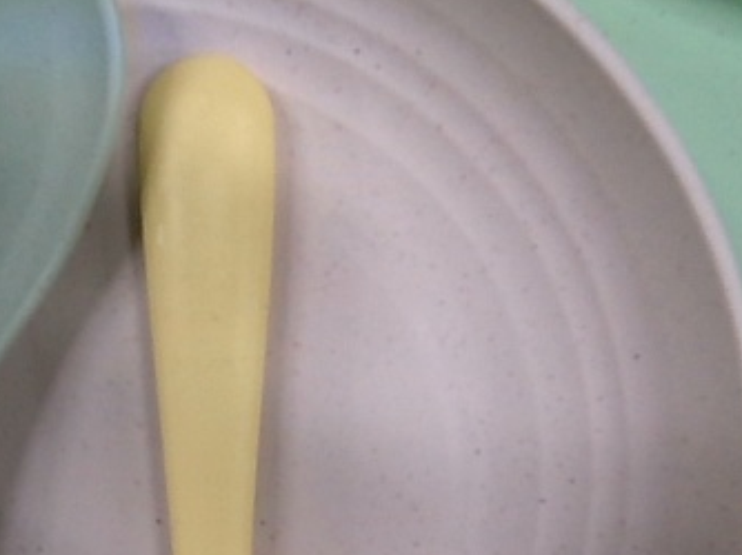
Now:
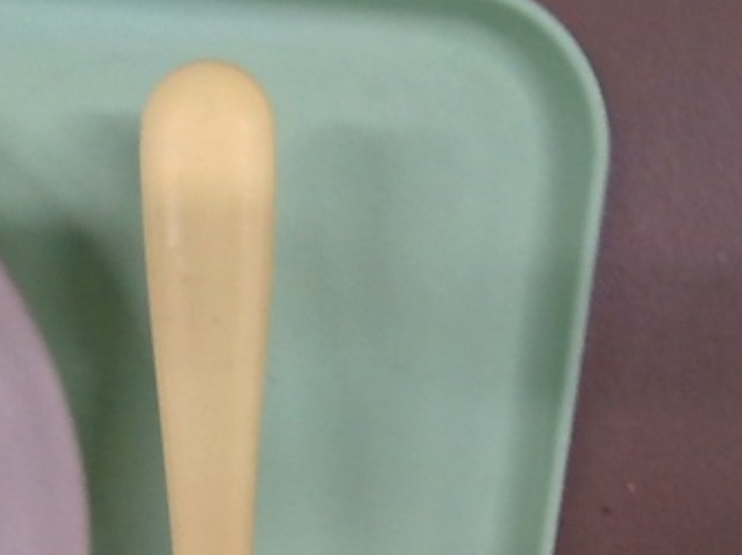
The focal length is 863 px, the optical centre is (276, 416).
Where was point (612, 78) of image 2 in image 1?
out of view
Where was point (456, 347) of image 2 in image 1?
out of view
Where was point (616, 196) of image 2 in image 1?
out of view
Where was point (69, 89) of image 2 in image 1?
out of view
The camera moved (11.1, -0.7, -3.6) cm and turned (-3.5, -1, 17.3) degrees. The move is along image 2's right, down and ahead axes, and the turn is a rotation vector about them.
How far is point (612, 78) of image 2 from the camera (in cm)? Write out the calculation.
Match in image 1: out of view, so can't triangulate
Depth ~ 18.0 cm
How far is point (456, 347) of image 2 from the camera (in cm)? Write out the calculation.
Match in image 1: out of view, so can't triangulate
Depth ~ 18.8 cm
